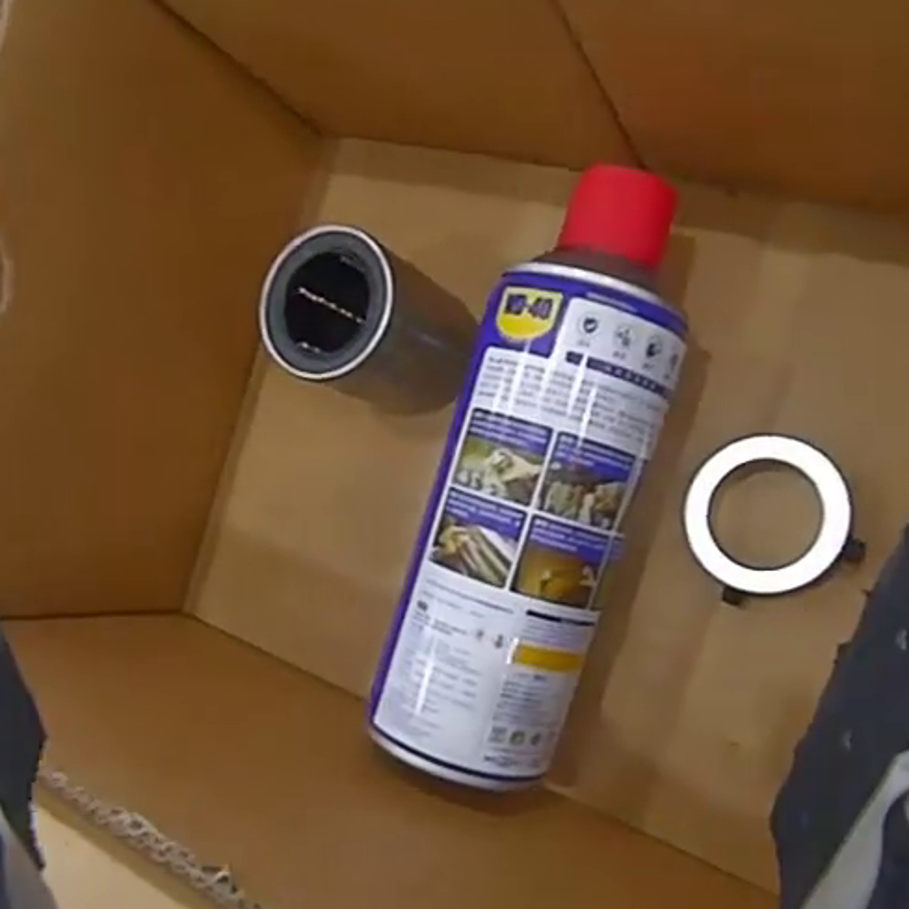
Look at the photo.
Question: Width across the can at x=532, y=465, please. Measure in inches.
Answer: about 2.3 in

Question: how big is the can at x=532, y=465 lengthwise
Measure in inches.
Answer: about 7.9 in

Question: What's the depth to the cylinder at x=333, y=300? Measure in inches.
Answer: about 11.9 in

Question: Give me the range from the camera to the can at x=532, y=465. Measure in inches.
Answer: about 10.5 in

